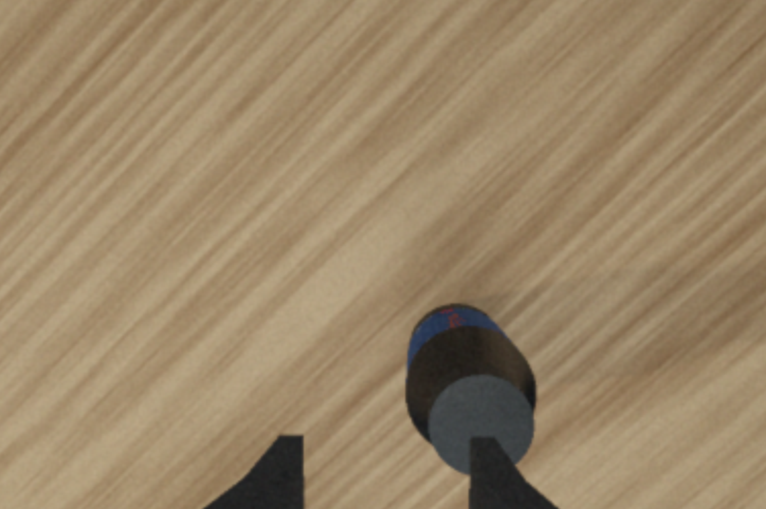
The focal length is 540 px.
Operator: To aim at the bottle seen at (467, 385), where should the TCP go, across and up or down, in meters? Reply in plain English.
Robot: 0.022 meters right and 0.011 meters up in the gripper's own frame.
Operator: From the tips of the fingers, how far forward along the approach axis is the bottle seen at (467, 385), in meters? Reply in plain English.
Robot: Roughly 0.035 meters.
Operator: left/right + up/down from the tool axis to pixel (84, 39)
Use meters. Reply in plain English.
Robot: It needs 0.138 meters left and 0.140 meters up.
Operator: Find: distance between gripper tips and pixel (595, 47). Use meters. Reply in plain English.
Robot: 0.205 meters in a straight line.
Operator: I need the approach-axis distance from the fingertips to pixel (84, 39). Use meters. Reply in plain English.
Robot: Still 0.135 meters.
